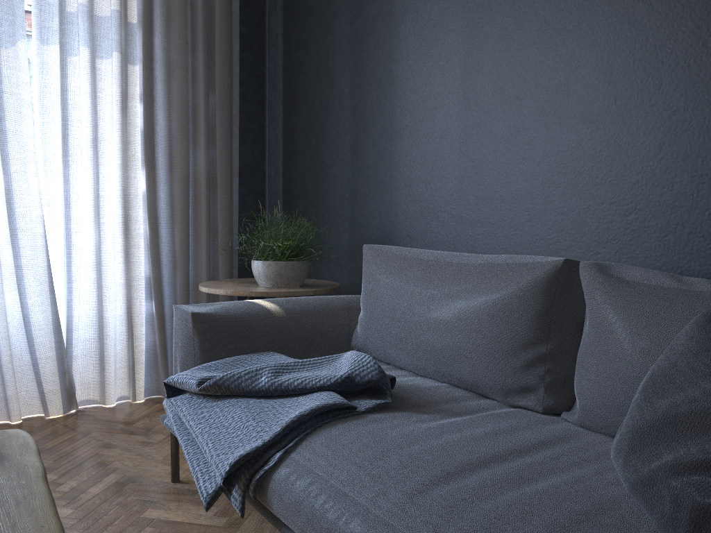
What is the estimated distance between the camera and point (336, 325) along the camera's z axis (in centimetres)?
215

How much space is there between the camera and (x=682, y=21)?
59.4 inches

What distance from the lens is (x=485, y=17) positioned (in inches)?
80.7

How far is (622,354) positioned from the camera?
48.6 inches

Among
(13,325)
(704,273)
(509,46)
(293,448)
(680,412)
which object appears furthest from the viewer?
(13,325)

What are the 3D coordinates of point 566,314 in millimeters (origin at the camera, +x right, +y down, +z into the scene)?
(512, 91, 1490)

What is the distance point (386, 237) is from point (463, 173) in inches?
19.8

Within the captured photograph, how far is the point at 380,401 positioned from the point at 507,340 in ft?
1.16

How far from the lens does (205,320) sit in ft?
6.34

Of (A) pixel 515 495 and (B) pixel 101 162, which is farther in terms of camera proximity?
(B) pixel 101 162

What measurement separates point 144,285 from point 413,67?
1.59m

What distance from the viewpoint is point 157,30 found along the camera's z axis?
290 centimetres

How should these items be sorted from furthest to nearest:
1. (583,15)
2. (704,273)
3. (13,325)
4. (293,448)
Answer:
(13,325), (583,15), (704,273), (293,448)

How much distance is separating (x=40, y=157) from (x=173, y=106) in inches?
25.4

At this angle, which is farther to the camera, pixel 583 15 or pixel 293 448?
pixel 583 15

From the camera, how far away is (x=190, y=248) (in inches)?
121

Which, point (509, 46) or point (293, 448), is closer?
point (293, 448)

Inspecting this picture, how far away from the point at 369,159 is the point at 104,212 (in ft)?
4.04

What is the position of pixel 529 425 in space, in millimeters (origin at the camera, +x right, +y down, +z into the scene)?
(392, 337, 1386)

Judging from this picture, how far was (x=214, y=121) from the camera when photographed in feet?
10.2

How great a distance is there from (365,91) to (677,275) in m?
1.66

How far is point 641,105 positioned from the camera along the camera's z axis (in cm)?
161

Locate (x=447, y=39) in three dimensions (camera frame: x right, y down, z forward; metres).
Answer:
(0.33, -0.85, 2.21)
